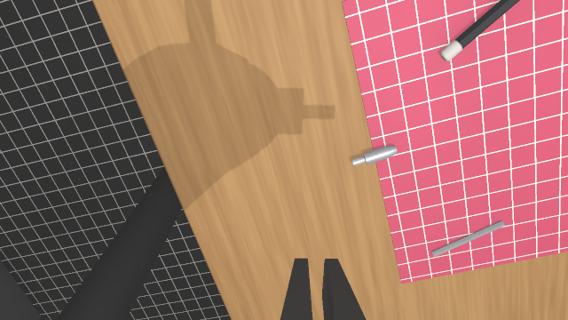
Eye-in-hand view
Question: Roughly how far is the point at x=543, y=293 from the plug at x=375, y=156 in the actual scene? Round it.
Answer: ~0.24 meters

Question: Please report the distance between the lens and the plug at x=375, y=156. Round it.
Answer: That's 0.30 meters.

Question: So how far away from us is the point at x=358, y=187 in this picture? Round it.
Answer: Estimated at 0.33 meters.

